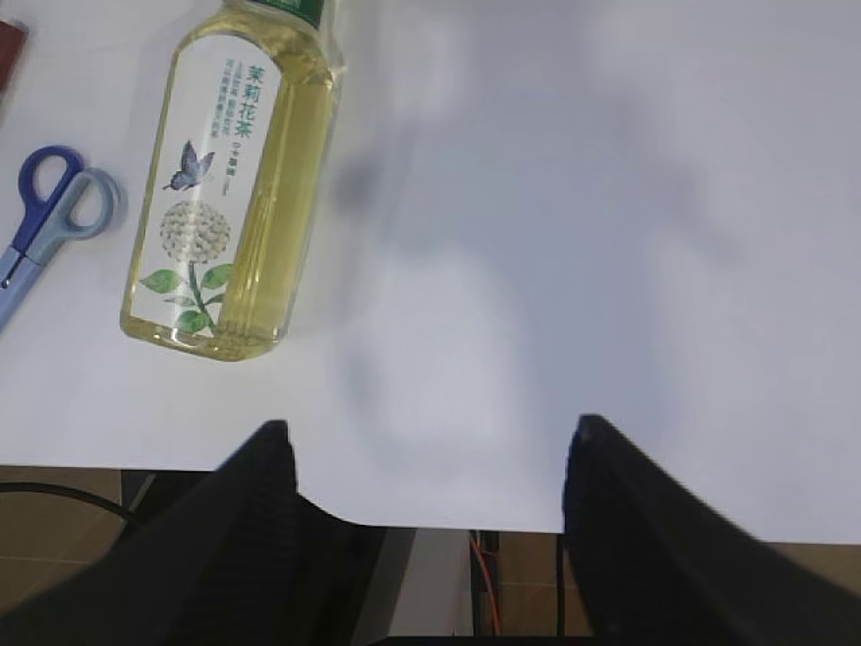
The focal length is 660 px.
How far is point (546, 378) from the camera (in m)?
0.315
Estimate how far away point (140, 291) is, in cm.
26.9
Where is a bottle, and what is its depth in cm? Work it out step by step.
Pixel: (249, 100)
Opposite edges: (154, 156), (315, 189)
Size in pixels = √((315 - 154)² + (189 - 156)²) = 164 px
True size ≈ 7.0 cm
Distance = focal length × true size / size in pixels = 660 × 7.0 / 164 = 28.2 cm
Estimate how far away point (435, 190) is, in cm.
31.5
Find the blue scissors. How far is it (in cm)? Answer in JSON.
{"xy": [46, 228], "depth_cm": 32.7}
